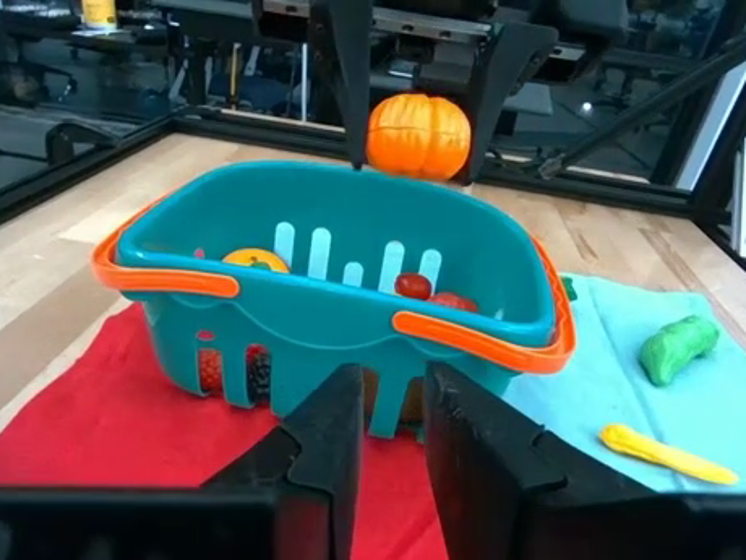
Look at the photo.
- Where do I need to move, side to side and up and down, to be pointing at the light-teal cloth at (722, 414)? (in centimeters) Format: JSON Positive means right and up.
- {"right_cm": 23.9, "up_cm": -13.6}
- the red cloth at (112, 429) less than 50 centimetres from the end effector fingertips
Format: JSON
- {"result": true}
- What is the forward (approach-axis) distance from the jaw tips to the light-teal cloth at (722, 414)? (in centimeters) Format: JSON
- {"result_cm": 20.3}
